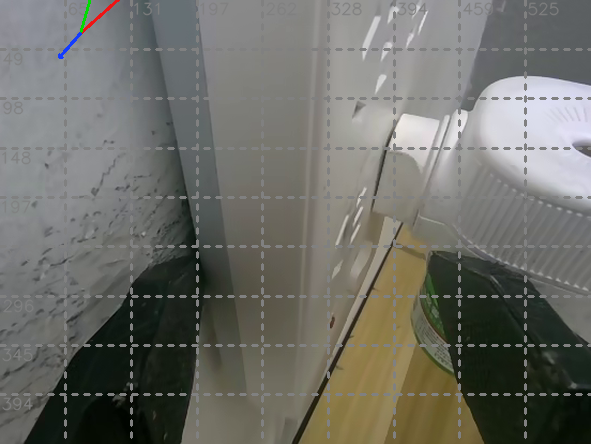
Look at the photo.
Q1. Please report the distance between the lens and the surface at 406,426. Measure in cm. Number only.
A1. 31.3

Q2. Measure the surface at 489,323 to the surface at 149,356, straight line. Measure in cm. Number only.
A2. 5.6

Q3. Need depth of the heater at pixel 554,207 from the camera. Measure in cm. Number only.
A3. 8.0

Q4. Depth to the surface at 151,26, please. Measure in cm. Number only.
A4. 6.2

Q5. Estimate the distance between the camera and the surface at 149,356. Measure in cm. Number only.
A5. 5.9

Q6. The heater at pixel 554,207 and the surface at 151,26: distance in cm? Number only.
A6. 7.7

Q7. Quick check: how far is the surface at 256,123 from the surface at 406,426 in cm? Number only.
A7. 31.2

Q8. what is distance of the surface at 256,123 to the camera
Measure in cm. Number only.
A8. 6.5

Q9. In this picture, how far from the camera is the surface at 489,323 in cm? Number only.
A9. 7.2

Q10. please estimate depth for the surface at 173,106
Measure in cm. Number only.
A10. 6.8

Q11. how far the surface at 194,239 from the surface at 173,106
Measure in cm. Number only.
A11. 3.0

